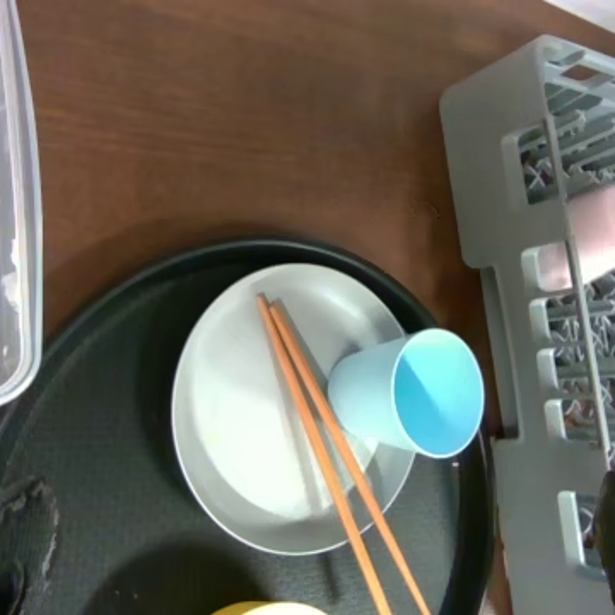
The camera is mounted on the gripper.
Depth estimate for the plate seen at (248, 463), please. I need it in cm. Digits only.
35.4
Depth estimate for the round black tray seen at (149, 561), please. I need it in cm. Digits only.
31.7
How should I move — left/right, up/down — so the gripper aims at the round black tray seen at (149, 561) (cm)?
10.4 left; 19.8 down
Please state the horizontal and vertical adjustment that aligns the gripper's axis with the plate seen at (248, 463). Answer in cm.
5.2 left; 17.2 down
